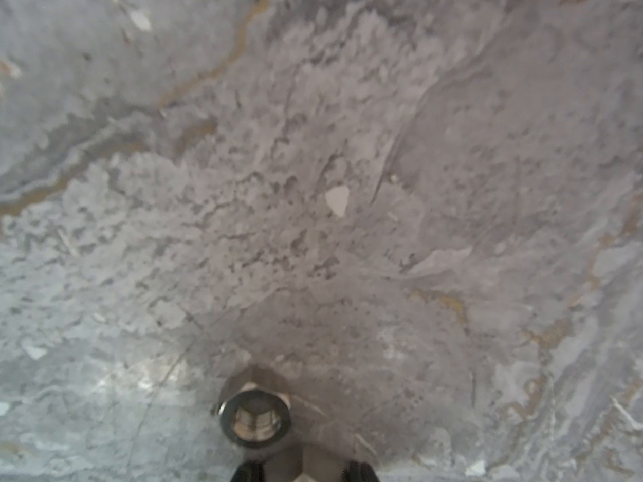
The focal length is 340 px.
- narrower than 0.007 metres, the nut at (253, 406)? Yes or no?
- No
- Camera distance of the nut at (253, 406)?
- 0.085 metres
